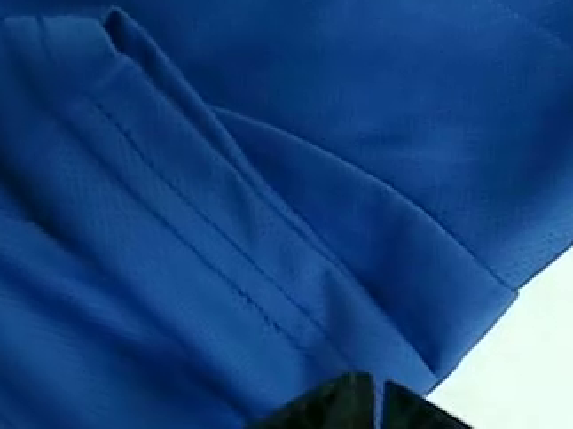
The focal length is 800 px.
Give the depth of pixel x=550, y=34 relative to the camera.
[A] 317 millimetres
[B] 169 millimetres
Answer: B
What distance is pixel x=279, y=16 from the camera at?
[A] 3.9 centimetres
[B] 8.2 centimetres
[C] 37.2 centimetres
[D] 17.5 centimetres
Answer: D
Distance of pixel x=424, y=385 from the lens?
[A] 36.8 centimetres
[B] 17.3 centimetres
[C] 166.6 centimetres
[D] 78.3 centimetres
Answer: B
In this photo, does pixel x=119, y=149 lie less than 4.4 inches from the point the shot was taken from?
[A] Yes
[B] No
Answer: B
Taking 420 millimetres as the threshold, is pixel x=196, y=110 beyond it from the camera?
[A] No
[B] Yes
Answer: A
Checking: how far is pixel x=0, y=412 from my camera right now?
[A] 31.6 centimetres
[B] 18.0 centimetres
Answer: B
